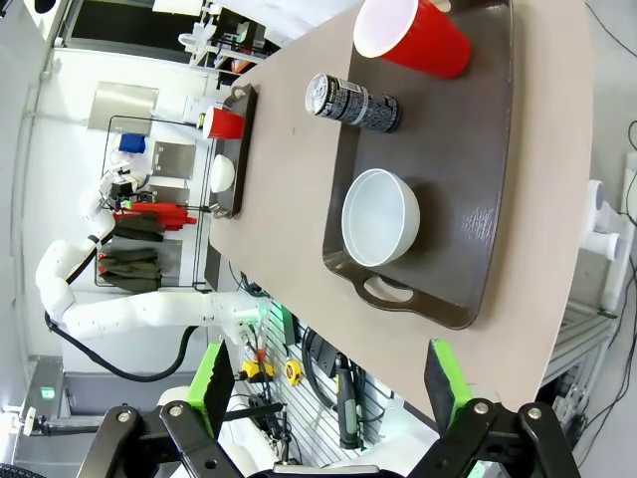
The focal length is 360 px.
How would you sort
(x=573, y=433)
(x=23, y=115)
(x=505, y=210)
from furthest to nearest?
(x=23, y=115) > (x=573, y=433) > (x=505, y=210)

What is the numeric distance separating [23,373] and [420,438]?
4.541m

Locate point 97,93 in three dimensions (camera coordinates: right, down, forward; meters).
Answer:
(-2.488, -1.716, 3.248)

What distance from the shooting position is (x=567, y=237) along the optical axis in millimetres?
262

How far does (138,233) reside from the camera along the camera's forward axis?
365.4 centimetres

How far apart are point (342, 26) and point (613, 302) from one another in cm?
103.2

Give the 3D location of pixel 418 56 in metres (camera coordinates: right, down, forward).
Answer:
(0.100, -0.191, 0.320)

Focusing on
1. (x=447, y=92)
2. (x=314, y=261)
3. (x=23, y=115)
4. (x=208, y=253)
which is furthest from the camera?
(x=208, y=253)

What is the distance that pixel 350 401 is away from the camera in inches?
27.19

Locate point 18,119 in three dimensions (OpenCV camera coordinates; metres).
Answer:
(-3.141, -1.330, 2.643)

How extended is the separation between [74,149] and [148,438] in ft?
14.189

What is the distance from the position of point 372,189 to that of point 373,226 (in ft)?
0.155

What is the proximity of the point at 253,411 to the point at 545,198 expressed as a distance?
2.580 feet

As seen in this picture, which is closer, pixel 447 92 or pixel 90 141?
pixel 447 92

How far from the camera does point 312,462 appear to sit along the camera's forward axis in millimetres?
866

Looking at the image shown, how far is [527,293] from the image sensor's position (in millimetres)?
295

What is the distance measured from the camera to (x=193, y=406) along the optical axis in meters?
0.098

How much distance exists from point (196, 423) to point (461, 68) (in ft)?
1.351

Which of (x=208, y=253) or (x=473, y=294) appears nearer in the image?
(x=473, y=294)

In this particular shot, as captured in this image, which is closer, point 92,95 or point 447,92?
point 447,92

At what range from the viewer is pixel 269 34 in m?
2.413

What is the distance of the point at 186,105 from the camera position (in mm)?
3730

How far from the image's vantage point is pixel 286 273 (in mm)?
718
